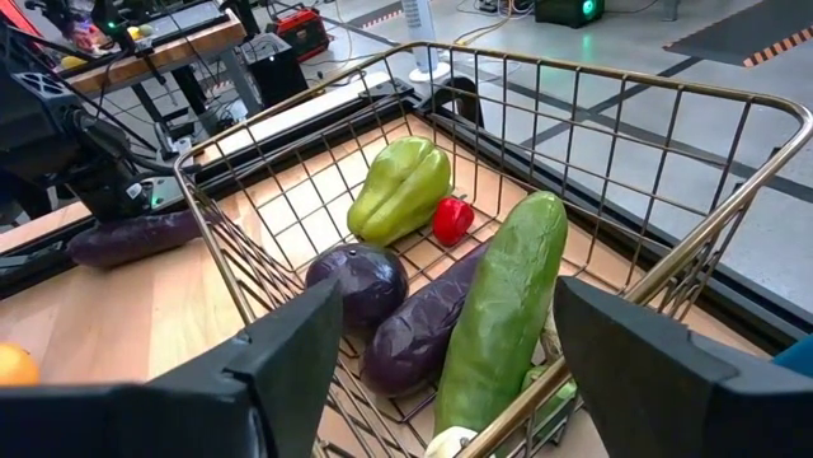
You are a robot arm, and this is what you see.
In the tool frame, the cucumber at column 501, row 312 is offset from the fingertips by 3.6 centimetres right, 5.5 centimetres down and 8.3 centimetres forward.
In the pointing direction, the distance still to close between the jaws and the green pepper at column 400, row 188 is 22.4 centimetres.
To center on the green pepper at column 400, row 188, the arm must translate left.
